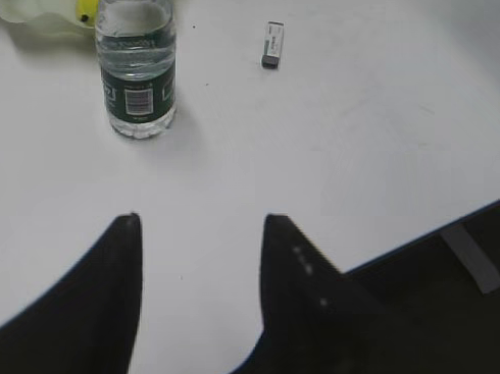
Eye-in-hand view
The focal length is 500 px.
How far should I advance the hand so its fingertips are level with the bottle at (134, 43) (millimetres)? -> 231 mm
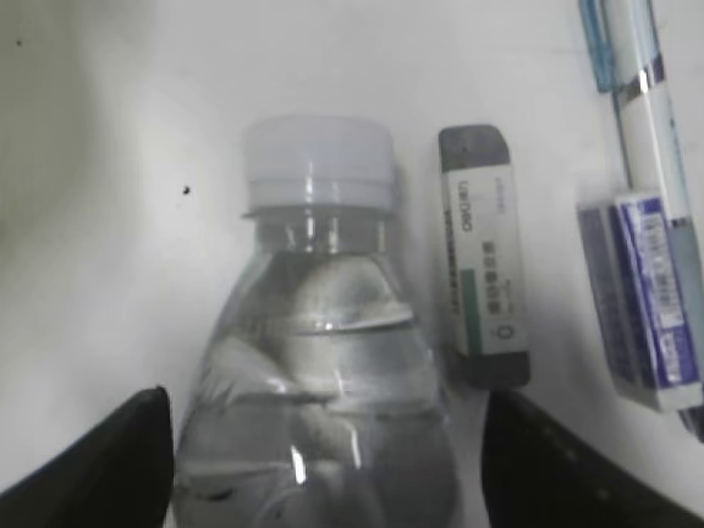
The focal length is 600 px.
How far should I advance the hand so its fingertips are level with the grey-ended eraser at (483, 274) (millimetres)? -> 39 mm
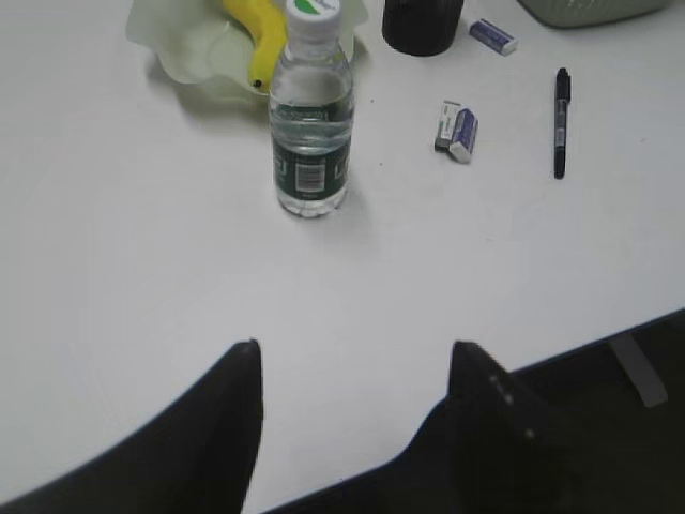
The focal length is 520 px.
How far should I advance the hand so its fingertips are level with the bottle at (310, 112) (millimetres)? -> 237 mm
